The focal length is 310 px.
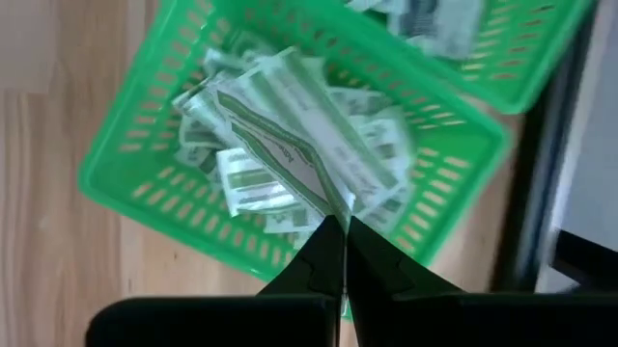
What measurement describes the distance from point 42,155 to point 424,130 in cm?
21.5

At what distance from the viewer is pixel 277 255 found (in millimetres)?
150

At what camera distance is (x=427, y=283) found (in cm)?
6.0

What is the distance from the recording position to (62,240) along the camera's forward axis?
0.179 m

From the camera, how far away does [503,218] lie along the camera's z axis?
209 mm

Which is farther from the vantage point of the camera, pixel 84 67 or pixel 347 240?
pixel 84 67

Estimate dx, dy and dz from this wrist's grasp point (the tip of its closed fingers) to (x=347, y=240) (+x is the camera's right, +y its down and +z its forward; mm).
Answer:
(-1, 0, -24)

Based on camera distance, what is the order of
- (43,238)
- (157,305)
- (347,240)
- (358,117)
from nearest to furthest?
1. (157,305)
2. (347,240)
3. (358,117)
4. (43,238)

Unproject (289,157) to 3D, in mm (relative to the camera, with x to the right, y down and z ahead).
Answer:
(-9, -6, 120)

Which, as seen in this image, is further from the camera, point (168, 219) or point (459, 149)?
point (459, 149)

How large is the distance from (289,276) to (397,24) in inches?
5.98

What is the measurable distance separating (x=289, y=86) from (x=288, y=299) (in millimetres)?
125

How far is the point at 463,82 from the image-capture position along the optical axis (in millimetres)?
133

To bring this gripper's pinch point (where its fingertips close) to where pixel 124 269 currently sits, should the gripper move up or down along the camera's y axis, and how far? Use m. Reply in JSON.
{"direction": "down", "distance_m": 0.040}

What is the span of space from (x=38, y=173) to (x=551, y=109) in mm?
298

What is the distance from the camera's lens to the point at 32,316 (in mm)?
185

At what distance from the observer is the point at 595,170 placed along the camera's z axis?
0.212 m

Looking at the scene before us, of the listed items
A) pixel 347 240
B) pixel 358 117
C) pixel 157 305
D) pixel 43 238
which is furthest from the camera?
pixel 43 238

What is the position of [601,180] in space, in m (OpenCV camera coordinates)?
(0.201, 0.006, 0.215)

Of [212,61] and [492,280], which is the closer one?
[212,61]

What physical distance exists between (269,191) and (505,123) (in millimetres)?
159

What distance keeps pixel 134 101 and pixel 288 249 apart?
3.72 inches

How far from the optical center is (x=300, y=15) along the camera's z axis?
0.428 feet

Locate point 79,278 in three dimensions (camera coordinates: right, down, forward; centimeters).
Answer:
(-14.0, 6.3, 18.4)

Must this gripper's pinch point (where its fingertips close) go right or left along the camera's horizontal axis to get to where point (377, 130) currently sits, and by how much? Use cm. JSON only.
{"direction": "right", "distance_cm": 2.1}

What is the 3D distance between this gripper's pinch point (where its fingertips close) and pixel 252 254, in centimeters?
5.4

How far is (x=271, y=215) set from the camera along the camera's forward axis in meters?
0.153
